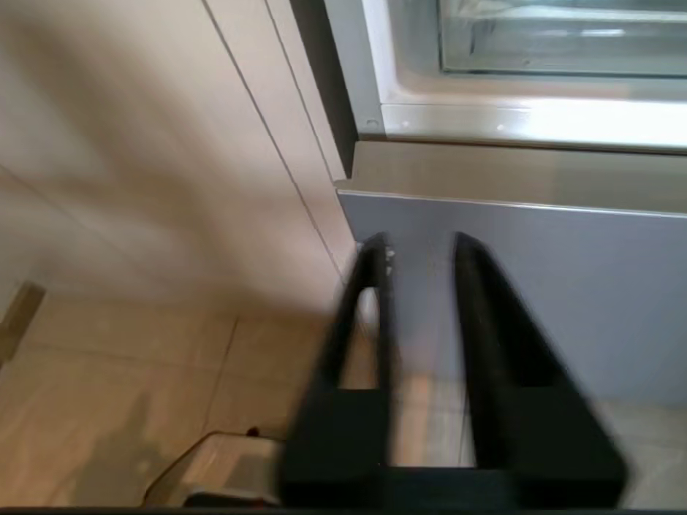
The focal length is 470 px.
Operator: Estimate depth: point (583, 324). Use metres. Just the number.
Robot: 0.587
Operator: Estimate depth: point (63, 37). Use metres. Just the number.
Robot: 0.424
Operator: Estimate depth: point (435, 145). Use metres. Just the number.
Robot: 0.409
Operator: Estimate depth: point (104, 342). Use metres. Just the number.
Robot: 1.284
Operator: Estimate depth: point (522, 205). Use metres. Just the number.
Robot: 0.374
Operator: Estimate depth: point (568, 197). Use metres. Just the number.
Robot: 0.366
